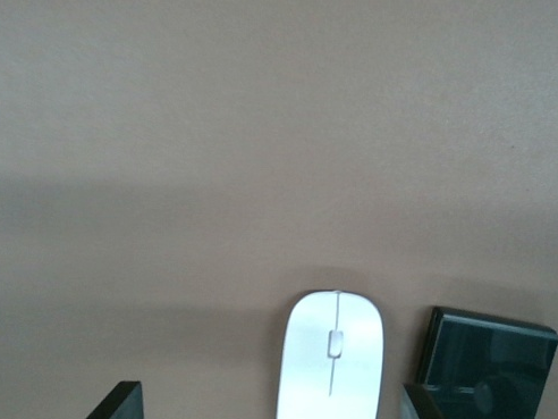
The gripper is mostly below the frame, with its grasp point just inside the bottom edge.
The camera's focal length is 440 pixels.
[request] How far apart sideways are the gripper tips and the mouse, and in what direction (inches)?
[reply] 1.1 to the right
